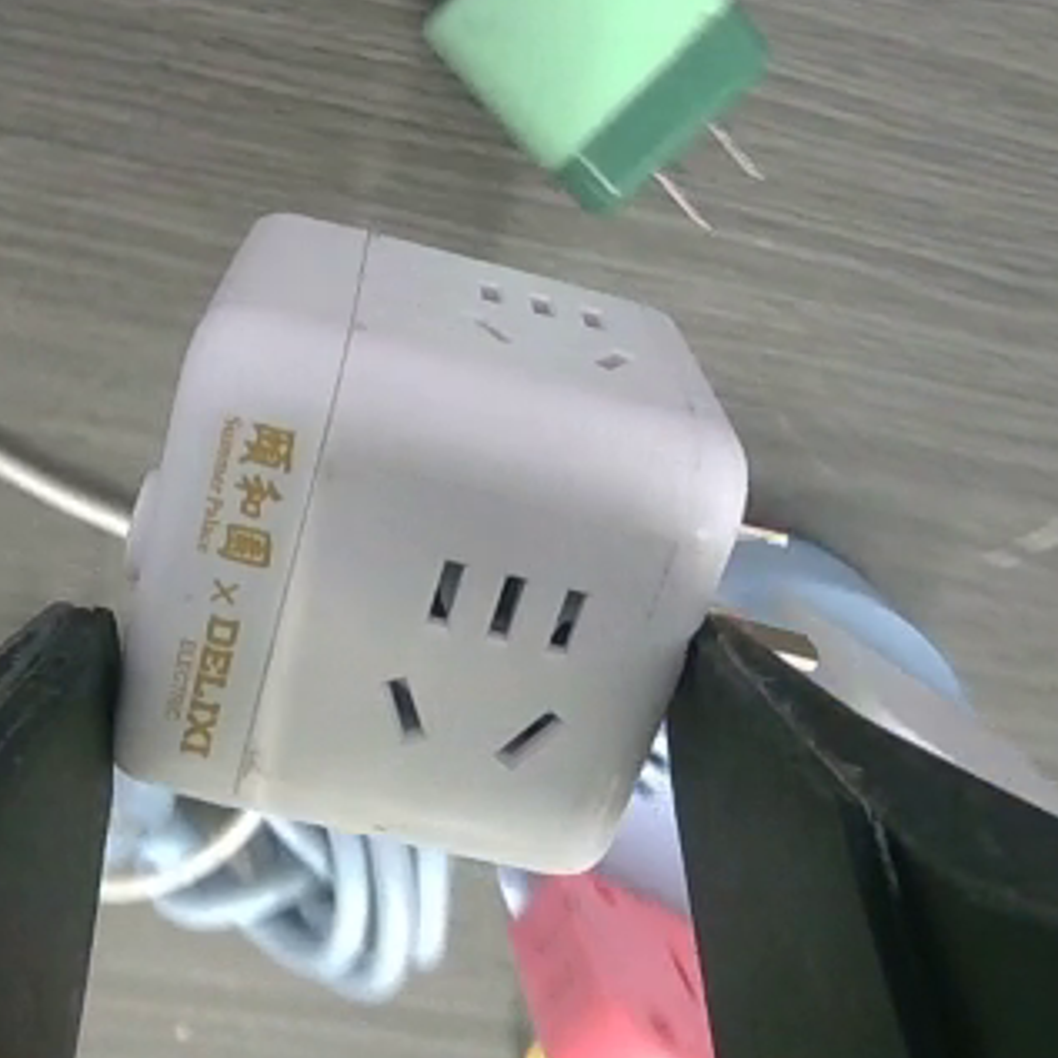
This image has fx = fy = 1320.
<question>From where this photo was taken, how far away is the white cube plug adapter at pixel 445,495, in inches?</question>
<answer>5.0 in.</answer>
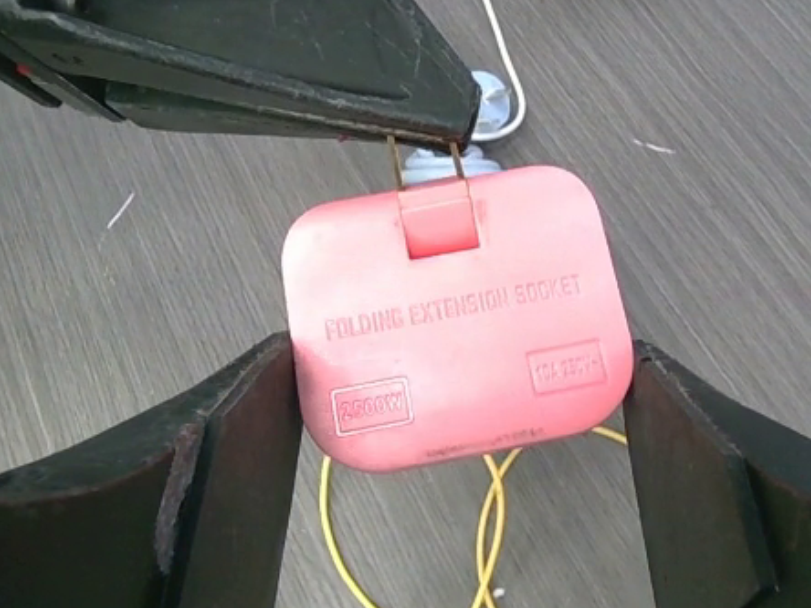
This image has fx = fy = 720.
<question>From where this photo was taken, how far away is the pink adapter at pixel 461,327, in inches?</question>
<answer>5.3 in.</answer>
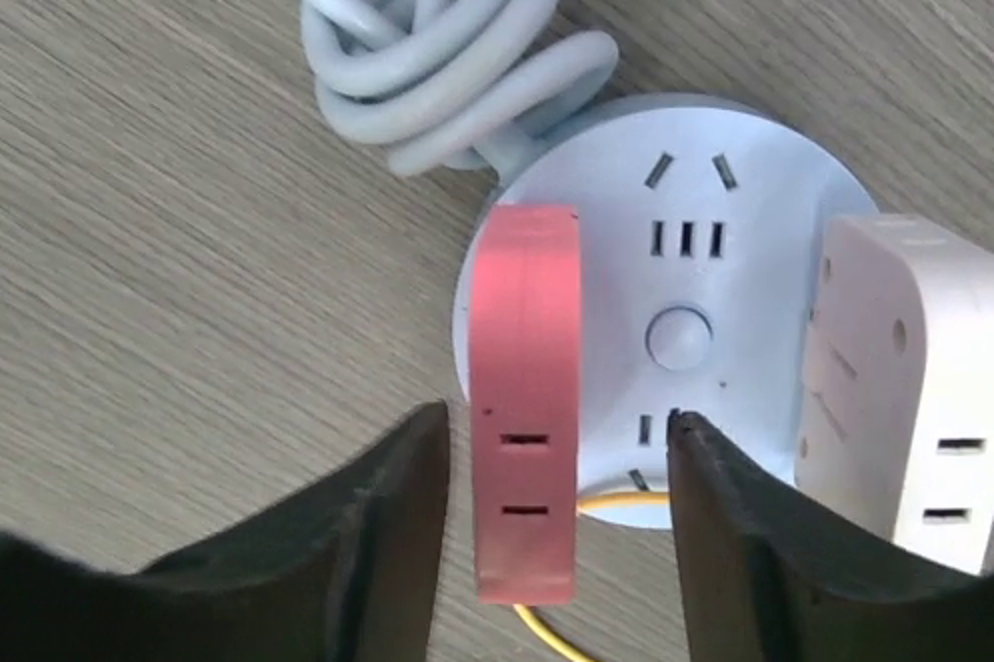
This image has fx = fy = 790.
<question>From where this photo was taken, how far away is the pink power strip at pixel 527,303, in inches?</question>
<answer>4.4 in.</answer>
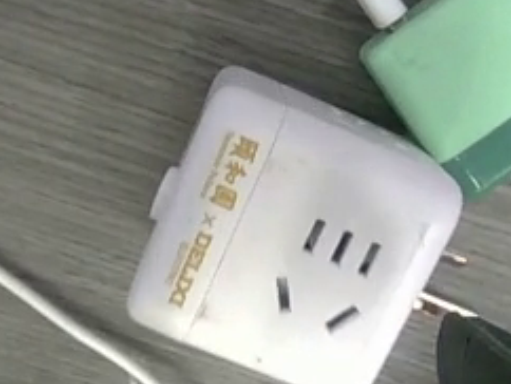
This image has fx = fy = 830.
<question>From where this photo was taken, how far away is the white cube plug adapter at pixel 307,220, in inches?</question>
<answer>6.7 in.</answer>
